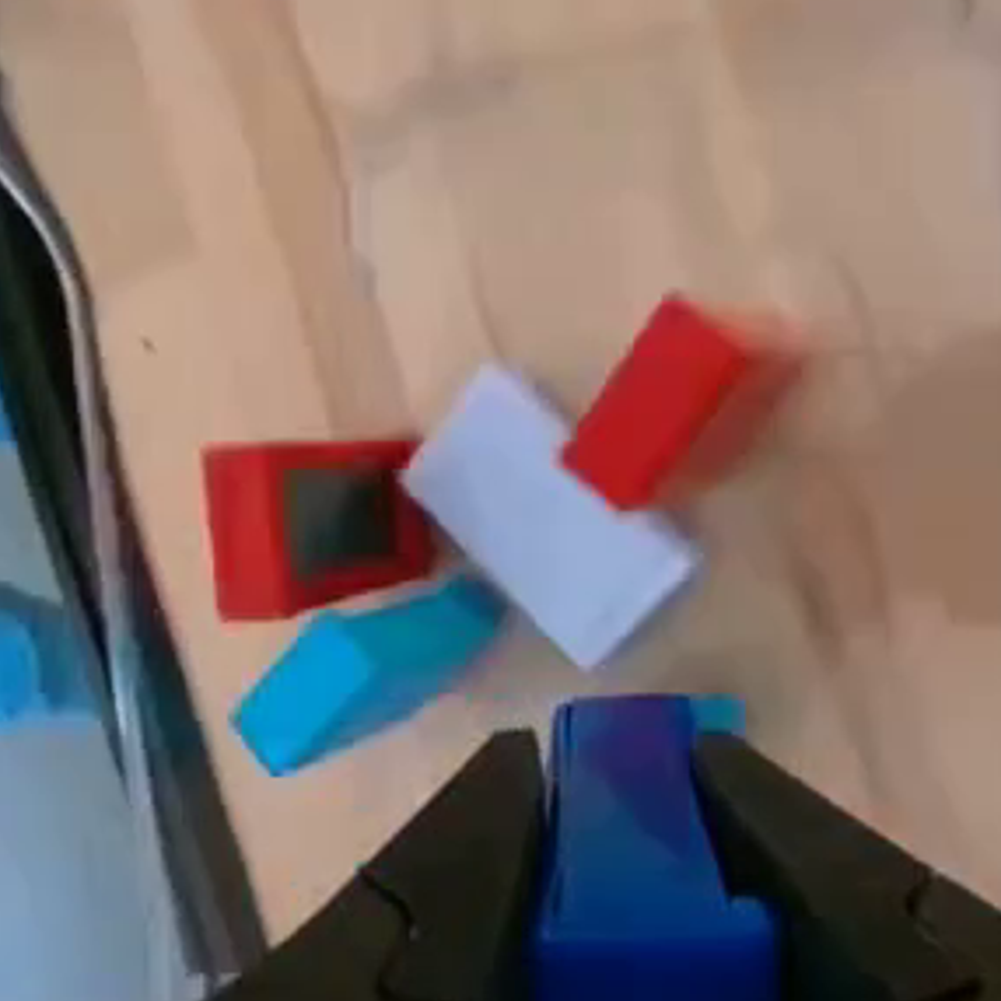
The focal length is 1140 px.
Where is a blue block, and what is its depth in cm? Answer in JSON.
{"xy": [635, 883], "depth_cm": 7.8}
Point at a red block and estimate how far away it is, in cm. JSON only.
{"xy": [666, 400], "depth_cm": 18.5}
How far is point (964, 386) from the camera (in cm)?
22.6
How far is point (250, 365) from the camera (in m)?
0.292
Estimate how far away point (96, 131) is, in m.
0.301
